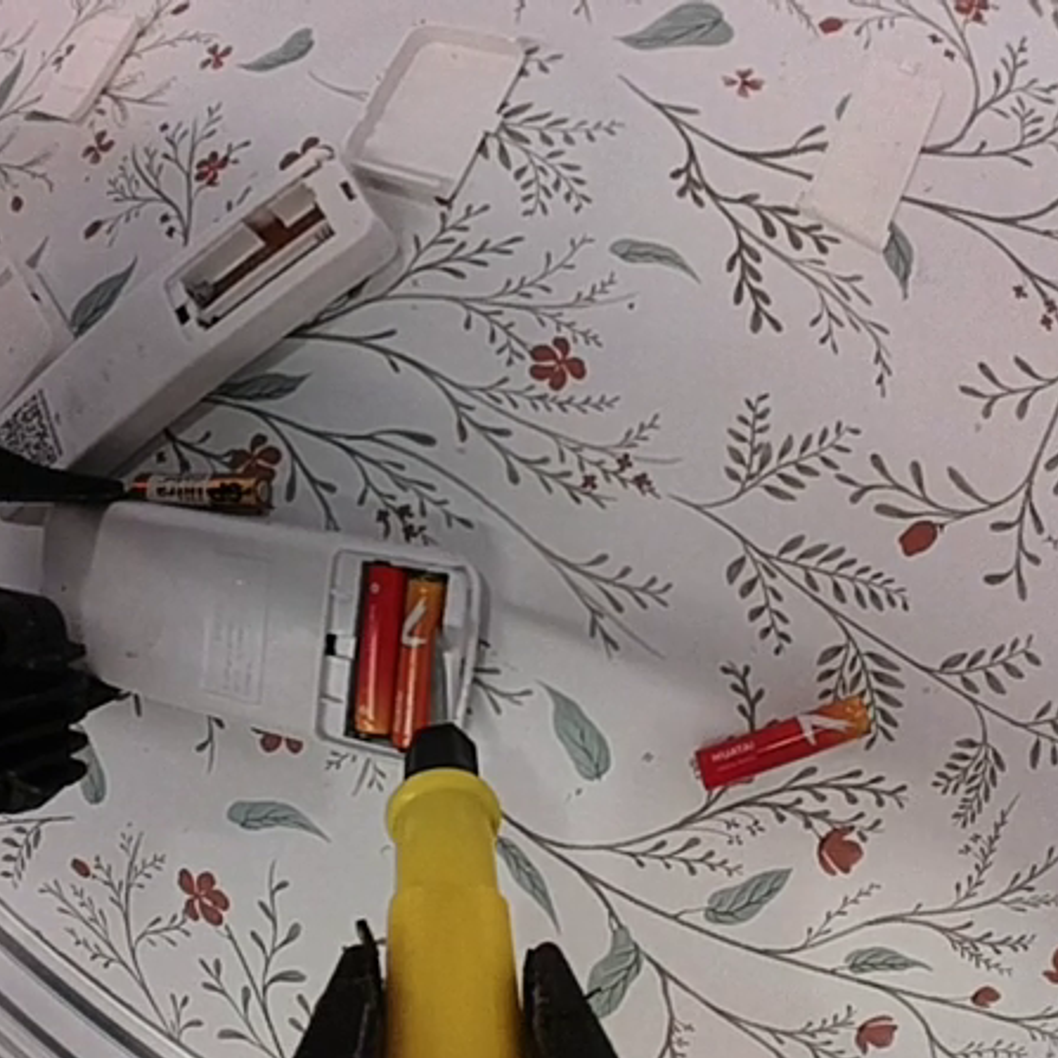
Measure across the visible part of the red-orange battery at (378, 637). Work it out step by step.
Real span ~ 4.4 cm
Edge pixels: (369, 737), (386, 563)
Span in the image = sqrt((386 - 369)**2 + (737 - 563)**2) = 175 px
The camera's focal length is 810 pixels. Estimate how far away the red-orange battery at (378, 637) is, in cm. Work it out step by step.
Depth = focal length * real span / span in the image = 810 * 4.4 / 175 = 20.4 cm
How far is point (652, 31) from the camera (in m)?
0.20
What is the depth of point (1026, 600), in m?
0.17
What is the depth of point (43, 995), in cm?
24.2
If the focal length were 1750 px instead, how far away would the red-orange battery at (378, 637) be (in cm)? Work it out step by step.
Depth = focal length * real span / span in the image = 1750 * 4.4 / 175 = 44.0 cm
